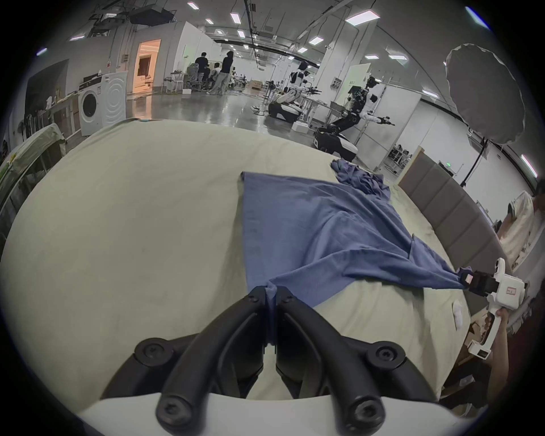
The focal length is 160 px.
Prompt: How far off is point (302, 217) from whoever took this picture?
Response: 334 millimetres.

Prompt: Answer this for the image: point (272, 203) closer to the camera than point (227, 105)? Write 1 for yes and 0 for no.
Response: 1

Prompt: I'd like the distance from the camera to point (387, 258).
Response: 292 millimetres.

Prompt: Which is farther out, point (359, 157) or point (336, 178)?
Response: Point (359, 157).

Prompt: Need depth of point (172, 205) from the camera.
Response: 269 millimetres.

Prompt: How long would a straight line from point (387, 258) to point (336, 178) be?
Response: 395 millimetres.

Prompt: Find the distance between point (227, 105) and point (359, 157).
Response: 3444 millimetres.

